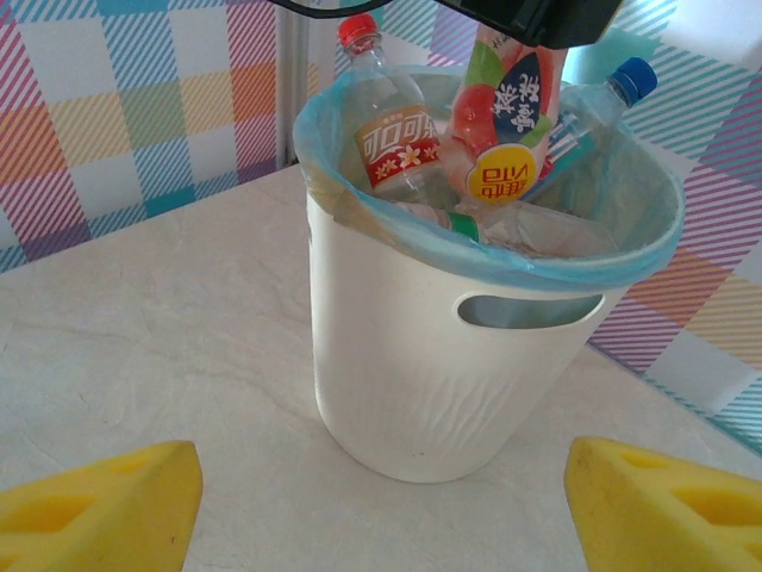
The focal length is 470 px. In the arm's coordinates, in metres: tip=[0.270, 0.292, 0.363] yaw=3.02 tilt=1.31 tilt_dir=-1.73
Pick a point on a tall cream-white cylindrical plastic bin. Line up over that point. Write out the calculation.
Tall cream-white cylindrical plastic bin: at (417, 358)
Where the gripper would land: below the picture
Gap right in the picture ~ 0.044 m
Gap up in the picture ~ 0.147 m
Picture right, in the arm's axes = (cos(yaw), sin(yaw)) = (cos(3.02), sin(3.02)) = (-0.993, 0.121)
Picture up, in the arm's axes = (-sin(yaw), cos(yaw)) = (-0.121, -0.993)
Move = gap right * picture right + gap up * picture up = 0.044 * (-0.993, 0.121) + 0.147 * (-0.121, -0.993) = (-0.061, -0.141) m
Goal = tip + move = (0.270, 0.292) + (-0.061, -0.141) = (0.209, 0.151) m
Distance to move = sqrt((-0.061)**2 + (-0.141)**2) = 0.154 m
Lined up to begin with (within 0.02 m)? 0.154 >= 0.02, so no
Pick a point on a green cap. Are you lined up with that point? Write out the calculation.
Green cap: at (464, 223)
Where the gripper would land: below the picture
Gap right in the picture ~ 0.057 m
Gap up in the picture ~ 0.181 m
Picture right, in the arm's axes = (cos(yaw), sin(yaw)) = (cos(3.02), sin(3.02)) = (-0.993, 0.121)
Picture up, in the arm's axes = (-sin(yaw), cos(yaw)) = (-0.121, -0.993)
Move = gap right * picture right + gap up * picture up = 0.057 * (-0.993, 0.121) + 0.181 * (-0.121, -0.993) = (-0.079, -0.173) m
Goal = tip + move = (0.270, 0.292) + (-0.079, -0.173) = (0.191, 0.119) m
Distance to move = sqrt((-0.079)**2 + (-0.173)**2) = 0.190 m
Lined up (within 0.02 m)? 0.190 >= 0.02, so no
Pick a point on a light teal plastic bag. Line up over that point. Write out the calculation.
Light teal plastic bag: at (358, 197)
Where the gripper would land: below the picture
Gap right in the picture ~ -0.005 m
Gap up in the picture ~ 0.174 m
Picture right, in the arm's axes = (cos(yaw), sin(yaw)) = (cos(3.02), sin(3.02)) = (-0.993, 0.121)
Picture up, in the arm's axes = (-sin(yaw), cos(yaw)) = (-0.121, -0.993)
Move = gap right * picture right + gap up * picture up = -0.005 * (-0.993, 0.121) + 0.174 * (-0.121, -0.993) = (-0.016, -0.173) m
Goal = tip + move = (0.270, 0.292) + (-0.016, -0.173) = (0.254, 0.119) m
Distance to move = sqrt((-0.016)**2 + (-0.173)**2) = 0.174 m
Lined up to begin with (within 0.02 m)? 0.174 >= 0.02, so no
